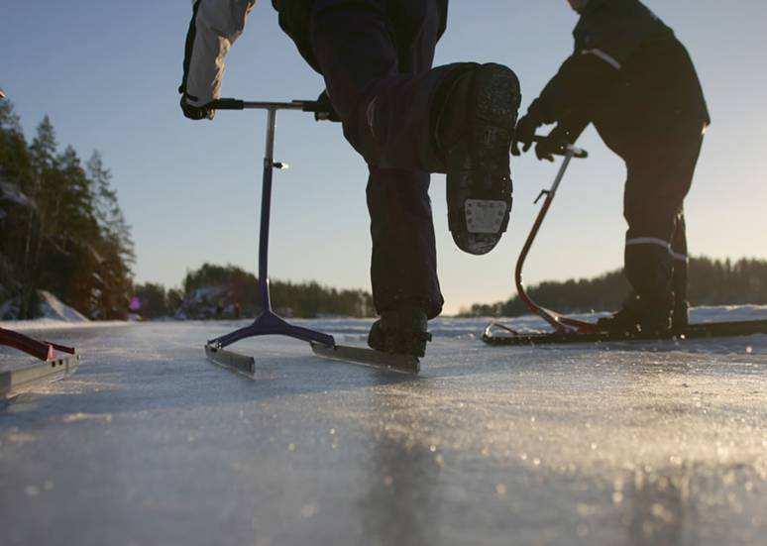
Prompt: What distance is the black snow trousers near <659, 216> from the camera at, in metres?
Response: 4.49

